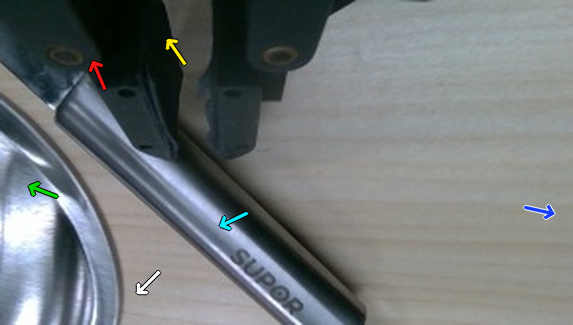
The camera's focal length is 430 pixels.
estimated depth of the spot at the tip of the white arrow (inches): 5.7
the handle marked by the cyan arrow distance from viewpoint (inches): 3.7
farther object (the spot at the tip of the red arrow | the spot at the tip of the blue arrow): spot at the tip of the blue arrow
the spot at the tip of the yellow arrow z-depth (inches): 3.3
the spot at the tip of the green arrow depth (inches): 5.0
